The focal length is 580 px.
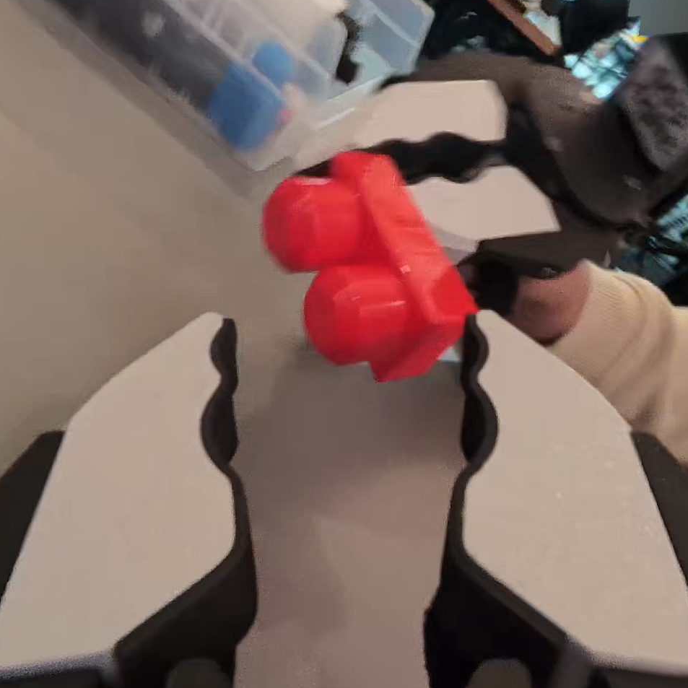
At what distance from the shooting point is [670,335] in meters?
0.34

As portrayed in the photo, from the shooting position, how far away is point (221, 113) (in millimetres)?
360

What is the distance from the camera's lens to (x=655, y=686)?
0.186ft

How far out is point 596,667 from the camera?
59 millimetres

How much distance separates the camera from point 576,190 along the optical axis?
21.4cm

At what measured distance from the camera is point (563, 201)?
0.22 meters

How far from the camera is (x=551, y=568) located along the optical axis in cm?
6.8

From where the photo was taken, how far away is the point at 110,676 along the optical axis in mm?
60

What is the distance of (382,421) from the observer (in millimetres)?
289
